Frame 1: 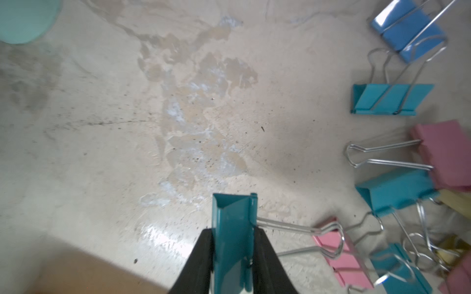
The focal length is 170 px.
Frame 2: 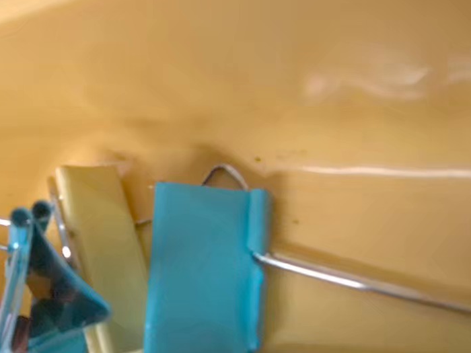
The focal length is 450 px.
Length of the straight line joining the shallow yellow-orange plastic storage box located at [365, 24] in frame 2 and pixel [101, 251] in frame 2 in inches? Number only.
3.1
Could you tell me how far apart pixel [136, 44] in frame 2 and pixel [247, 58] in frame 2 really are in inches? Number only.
0.7
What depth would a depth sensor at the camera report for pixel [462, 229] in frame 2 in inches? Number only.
3.9
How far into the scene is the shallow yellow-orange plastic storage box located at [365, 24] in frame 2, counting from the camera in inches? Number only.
2.6
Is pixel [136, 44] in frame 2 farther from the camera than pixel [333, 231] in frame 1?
No
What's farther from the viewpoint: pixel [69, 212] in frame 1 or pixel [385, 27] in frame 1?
pixel [69, 212] in frame 1
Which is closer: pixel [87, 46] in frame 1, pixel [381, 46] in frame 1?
pixel [381, 46] in frame 1
